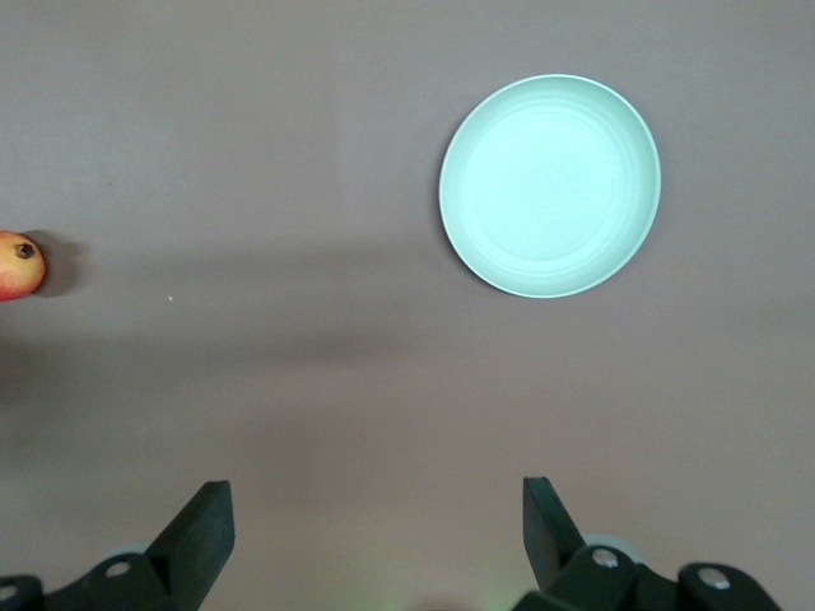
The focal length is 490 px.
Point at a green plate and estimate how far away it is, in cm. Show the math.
Location: (550, 181)
Edge pixels: (550, 75), (550, 297)
Size in the image = 297 - 75 = 222 px
Real size ~ 22.6 cm
Depth = focal length * real size / size in the image = 490 * 22.6 / 222 = 49.9 cm
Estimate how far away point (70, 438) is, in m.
0.624
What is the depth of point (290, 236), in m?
0.550
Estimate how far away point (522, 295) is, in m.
0.555
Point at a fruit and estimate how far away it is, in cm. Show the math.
Location: (21, 257)
Edge pixels: (22, 236), (22, 295)
Size in the image = 295 - 236 = 59 px
Real size ~ 6.5 cm
Depth = focal length * real size / size in the image = 490 * 6.5 / 59 = 54.0 cm
